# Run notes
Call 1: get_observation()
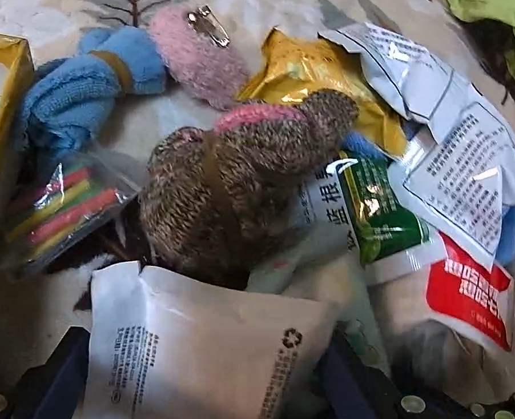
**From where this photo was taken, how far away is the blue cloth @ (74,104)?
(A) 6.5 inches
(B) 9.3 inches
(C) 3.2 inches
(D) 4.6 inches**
D

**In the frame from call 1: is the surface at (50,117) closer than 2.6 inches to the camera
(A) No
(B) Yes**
A

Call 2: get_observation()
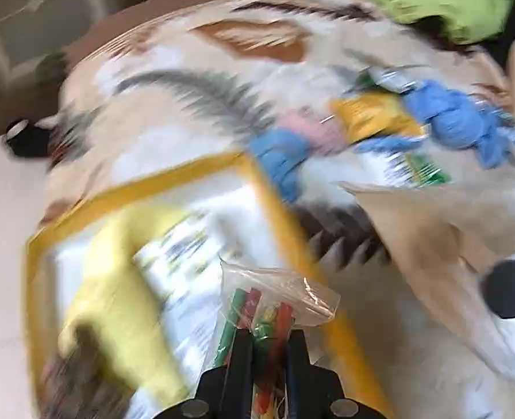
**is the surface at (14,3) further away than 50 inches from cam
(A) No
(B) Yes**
A

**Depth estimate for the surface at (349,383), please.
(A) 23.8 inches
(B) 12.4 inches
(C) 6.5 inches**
C

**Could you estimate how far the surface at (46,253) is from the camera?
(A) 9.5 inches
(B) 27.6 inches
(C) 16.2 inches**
A

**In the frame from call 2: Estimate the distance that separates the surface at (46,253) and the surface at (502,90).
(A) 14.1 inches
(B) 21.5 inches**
B

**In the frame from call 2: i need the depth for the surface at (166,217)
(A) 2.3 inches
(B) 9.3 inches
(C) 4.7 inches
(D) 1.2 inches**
B

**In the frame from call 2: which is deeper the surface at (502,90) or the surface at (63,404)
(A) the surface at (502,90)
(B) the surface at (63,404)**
A

